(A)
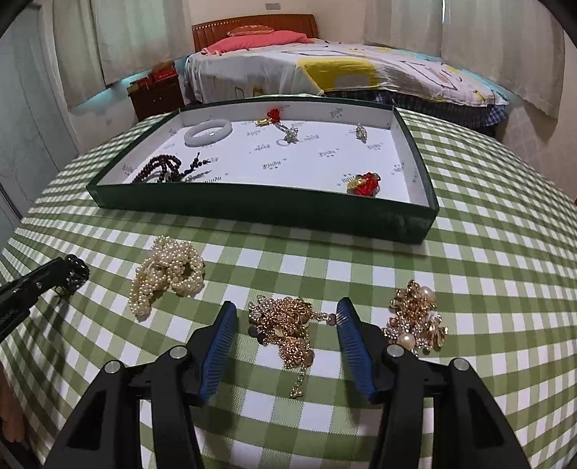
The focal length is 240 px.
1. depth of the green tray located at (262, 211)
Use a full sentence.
The distance from the camera to the green tray located at (262, 211) comes out to 16.2 centimetres.
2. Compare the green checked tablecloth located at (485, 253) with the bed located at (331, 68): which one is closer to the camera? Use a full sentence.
The nearer to the camera, of the green checked tablecloth located at (485, 253) and the bed located at (331, 68), is the green checked tablecloth.
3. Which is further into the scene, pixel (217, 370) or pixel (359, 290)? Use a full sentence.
Depth comparison of pixel (217, 370) and pixel (359, 290): the farther is pixel (359, 290).
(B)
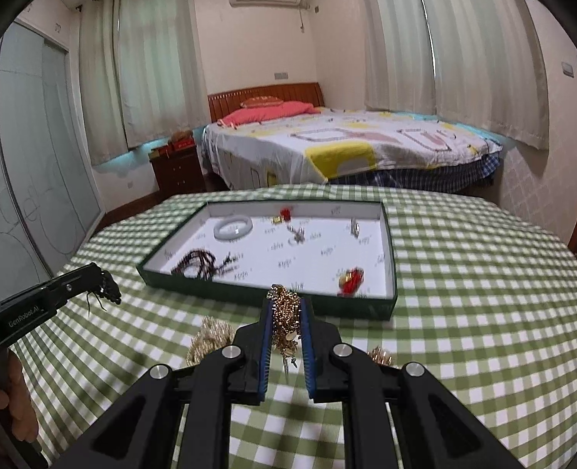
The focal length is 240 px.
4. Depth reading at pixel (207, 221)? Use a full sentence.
Relative to the camera, pixel (207, 221) sits at a depth of 44.6 centimetres.
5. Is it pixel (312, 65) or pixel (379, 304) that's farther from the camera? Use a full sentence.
For pixel (312, 65) versus pixel (379, 304), the deeper object is pixel (312, 65).
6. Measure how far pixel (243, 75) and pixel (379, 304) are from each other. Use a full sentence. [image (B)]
distance from pixel (243, 75) to pixel (379, 304) is roughly 275.7 centimetres
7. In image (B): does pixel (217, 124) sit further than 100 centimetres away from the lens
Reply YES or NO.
YES
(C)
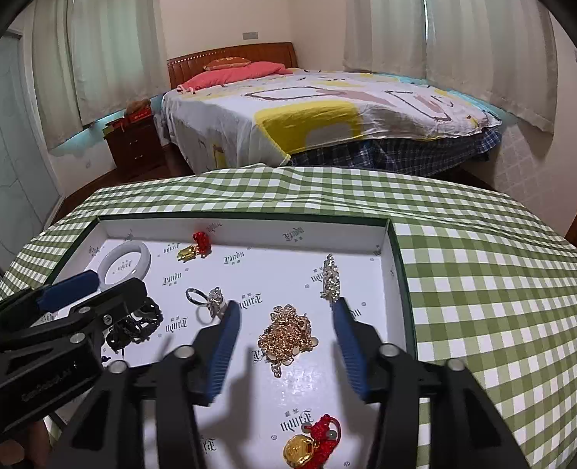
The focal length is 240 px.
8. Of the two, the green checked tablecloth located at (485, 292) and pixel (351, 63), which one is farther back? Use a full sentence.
When the green checked tablecloth located at (485, 292) and pixel (351, 63) are compared by camera distance, the farther is pixel (351, 63).
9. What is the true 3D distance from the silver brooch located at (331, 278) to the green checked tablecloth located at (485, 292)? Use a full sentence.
Going straight from the silver brooch located at (331, 278) to the green checked tablecloth located at (485, 292) covers 14.3 centimetres.
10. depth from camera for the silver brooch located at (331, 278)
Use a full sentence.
The silver brooch located at (331, 278) appears at a camera distance of 17.3 centimetres.
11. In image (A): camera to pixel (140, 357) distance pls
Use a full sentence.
The depth of pixel (140, 357) is 10.7 centimetres.
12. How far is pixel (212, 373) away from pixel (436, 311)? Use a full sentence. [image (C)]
The Euclidean distance from pixel (212, 373) to pixel (436, 311) measures 15.8 centimetres.
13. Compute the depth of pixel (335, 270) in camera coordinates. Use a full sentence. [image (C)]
Pixel (335, 270) lies at roughly 17.8 centimetres from the camera.
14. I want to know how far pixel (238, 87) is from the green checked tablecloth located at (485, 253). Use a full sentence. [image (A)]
As the crow flies, pixel (238, 87) to the green checked tablecloth located at (485, 253) is 88.3 centimetres.
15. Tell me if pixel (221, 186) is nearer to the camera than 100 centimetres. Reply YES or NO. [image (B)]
NO
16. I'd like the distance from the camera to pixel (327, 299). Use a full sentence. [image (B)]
Pixel (327, 299) has a depth from the camera of 21.0 centimetres.
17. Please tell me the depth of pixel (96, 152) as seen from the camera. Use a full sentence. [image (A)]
Pixel (96, 152) is at a depth of 36.8 centimetres.
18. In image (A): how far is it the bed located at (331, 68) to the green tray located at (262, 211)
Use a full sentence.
Between the bed located at (331, 68) and the green tray located at (262, 211), the distance is 47.0 centimetres.
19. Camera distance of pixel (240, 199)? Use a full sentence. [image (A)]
The range from the camera to pixel (240, 199) is 15.7 centimetres.
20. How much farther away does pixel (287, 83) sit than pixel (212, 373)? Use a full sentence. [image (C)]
Relative to the camera, pixel (287, 83) is deeper than pixel (212, 373) by 71.6 centimetres.
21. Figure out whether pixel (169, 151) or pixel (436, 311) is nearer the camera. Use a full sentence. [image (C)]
Between pixel (436, 311) and pixel (169, 151), the one that comes first in depth is pixel (436, 311).
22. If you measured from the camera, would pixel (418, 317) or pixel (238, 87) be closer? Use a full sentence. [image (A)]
Between pixel (418, 317) and pixel (238, 87), the lens is nearest to pixel (418, 317).
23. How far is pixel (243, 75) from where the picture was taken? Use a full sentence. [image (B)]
The depth at pixel (243, 75) is 216.4 centimetres.
